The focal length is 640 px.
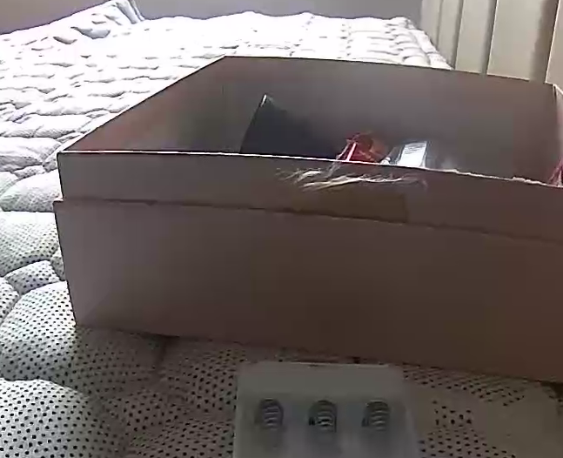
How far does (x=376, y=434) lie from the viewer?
0.469 feet

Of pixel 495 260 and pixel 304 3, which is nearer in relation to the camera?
pixel 495 260

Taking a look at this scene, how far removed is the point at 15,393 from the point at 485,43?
0.556 meters

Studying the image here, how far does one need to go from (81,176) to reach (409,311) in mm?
117

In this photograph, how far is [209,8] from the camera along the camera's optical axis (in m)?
2.132

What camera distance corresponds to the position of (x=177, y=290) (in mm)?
220

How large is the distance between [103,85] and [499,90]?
45.0 centimetres

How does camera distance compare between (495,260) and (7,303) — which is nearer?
(495,260)

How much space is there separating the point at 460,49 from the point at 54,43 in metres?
0.654

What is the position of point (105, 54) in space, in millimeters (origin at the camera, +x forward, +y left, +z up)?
(894, 248, 260)

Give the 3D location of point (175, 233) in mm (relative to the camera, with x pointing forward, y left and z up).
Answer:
(212, 35, -1)

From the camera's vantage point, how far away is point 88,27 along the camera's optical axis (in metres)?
1.115

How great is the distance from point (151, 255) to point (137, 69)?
57.9cm

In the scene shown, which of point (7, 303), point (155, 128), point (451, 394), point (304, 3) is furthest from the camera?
point (304, 3)

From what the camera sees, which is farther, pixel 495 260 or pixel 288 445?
pixel 495 260

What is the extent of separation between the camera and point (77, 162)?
21.1cm

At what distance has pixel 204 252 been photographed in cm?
21.2

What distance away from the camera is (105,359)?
22.0 centimetres

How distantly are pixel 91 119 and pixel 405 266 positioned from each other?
406mm

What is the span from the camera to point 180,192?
206mm

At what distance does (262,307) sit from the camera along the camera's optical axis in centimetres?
21.6

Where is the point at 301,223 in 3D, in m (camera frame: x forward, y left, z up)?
(0.201, -0.006, 0.002)

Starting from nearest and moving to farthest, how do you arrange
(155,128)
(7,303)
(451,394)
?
(451,394) → (7,303) → (155,128)
